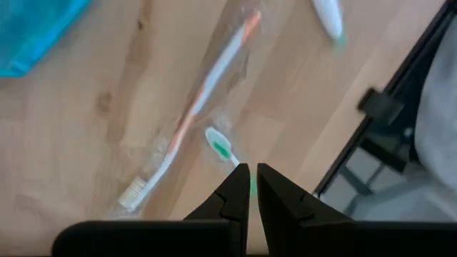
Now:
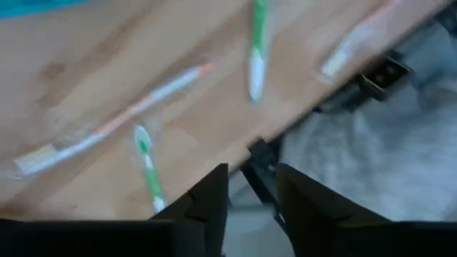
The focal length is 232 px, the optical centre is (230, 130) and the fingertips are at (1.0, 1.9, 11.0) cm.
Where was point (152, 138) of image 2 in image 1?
[228, 137]
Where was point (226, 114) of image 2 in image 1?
[307, 74]
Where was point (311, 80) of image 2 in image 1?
out of view
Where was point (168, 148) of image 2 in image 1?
[252, 142]
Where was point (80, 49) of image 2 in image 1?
[114, 66]
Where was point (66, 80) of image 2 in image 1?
[119, 106]
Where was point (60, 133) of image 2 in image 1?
[141, 163]
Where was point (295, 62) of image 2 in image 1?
out of view
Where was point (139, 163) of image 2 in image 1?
[228, 168]
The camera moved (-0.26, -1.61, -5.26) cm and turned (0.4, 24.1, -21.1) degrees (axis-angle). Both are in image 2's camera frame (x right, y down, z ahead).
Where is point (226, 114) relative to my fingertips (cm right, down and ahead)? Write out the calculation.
In image 1: (307, 74)
Lens distortion: small
With the camera's turn undone = (307, 74) rotated by (-0.4, -24.1, 21.1) degrees = (222, 91)
Shift in y = 91 − 114 = -23 px
Pixels from centre = 91 − 130 = -39 px
Depth = (focal length × move down − pixels from centre × move ahead) / shift = (232 × (-1.61) − (-39) × (-5.26)) / (-23) = (-373.52 − 205.14) / (-23) = -578.66 / (-23) = 25.2 cm
Right of the camera = (x − centre x) × depth / focal length = (226 − 230) × 25.2 / 232 = -0.4 cm
Down from the camera = (y − centre y) × depth / focal length = (114 − 130) × 25.2 / 232 = -1.7 cm
Offset = (right, down, depth) − fingertips = (-0.4, -1.7, 25.2) − (1.0, 1.9, 11.0) = (-1.4, -3.6, 14.2) cm
Is that point where the fingertips would close? no
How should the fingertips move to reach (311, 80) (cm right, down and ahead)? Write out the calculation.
In image 1: out of view, so can't triangulate
Estimated depth ≈ 28.4 cm
Right of the camera = (x − centre x) × depth / focal length = (311 − 230) × 28.4 / 232 = 9.9 cm
Down from the camera = (y − centre y) × depth / focal length = (80 − 130) × 28.4 / 232 = -6.1 cm
Offset = (right, down, depth) − fingertips = (9.9, -6.1, 28.4) − (1.0, 1.9, 11.0) = (8.9, -8.0, 17.4) cm
Is that point where the fingertips would close? no
